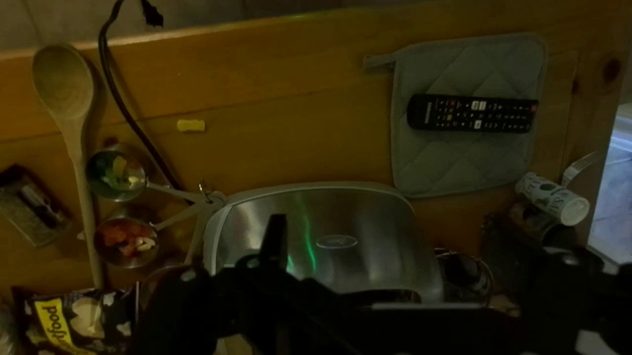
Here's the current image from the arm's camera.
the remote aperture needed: 4.3cm
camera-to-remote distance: 45.5cm
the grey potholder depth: 50.6cm
